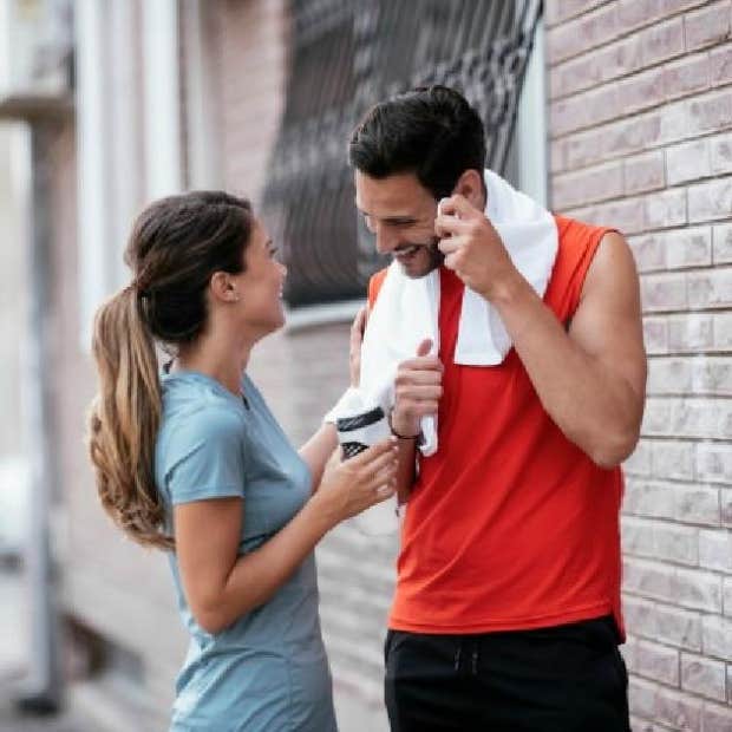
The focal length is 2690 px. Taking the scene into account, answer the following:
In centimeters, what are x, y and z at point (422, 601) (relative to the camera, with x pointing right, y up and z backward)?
(11, -44, -506)

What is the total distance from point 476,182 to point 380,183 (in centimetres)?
18

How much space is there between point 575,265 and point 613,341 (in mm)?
219

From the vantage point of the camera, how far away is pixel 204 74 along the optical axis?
13019 mm

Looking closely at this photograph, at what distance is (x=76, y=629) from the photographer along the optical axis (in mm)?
17844

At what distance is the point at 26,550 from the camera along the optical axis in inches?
723

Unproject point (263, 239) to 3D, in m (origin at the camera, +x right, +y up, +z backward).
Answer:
(-0.21, 0.26, -5.49)

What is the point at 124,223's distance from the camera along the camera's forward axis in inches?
580

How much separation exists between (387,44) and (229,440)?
203 inches

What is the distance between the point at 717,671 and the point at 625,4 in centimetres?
173

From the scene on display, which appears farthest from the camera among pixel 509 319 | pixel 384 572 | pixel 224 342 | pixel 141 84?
pixel 141 84

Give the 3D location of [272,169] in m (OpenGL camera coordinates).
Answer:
(-0.40, 0.84, -11.53)

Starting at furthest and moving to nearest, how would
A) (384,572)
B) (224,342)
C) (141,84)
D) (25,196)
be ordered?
(25,196) → (141,84) → (384,572) → (224,342)

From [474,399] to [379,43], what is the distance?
5419 mm

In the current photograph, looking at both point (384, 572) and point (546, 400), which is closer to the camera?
point (546, 400)

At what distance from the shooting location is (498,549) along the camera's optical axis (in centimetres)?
487

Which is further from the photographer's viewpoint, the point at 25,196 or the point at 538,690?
the point at 25,196

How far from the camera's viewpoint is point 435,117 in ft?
16.0

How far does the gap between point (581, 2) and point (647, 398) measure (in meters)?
1.16

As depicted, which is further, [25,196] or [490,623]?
[25,196]

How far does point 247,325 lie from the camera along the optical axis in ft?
17.8

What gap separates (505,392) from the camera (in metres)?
4.83

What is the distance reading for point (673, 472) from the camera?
652 cm
